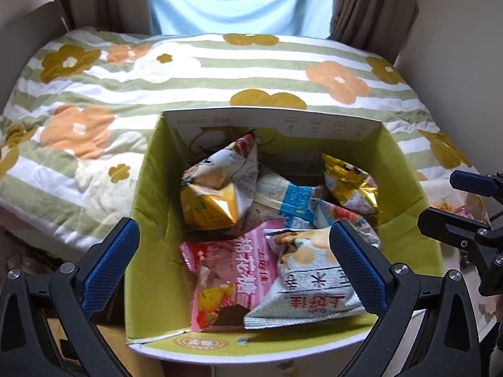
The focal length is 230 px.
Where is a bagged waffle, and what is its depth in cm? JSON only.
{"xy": [217, 189], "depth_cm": 23.2}
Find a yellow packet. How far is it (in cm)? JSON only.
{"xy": [350, 185], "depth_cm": 25.4}
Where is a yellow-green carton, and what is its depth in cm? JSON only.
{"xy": [293, 137], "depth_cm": 29.3}
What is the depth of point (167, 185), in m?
0.263
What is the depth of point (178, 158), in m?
0.303
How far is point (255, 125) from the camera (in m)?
0.281
